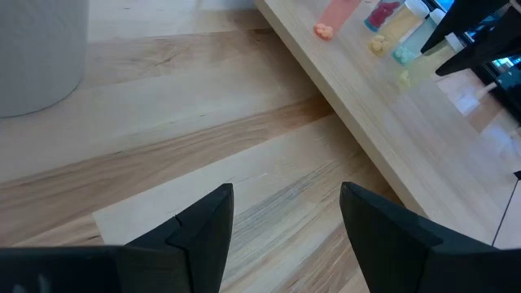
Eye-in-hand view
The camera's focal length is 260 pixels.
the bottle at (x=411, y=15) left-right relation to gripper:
Right
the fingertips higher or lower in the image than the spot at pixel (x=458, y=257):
Higher
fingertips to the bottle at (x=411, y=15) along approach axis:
0.202 m
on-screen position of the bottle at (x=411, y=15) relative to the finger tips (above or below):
Above
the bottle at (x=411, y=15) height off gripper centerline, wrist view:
Up by 0.093 m
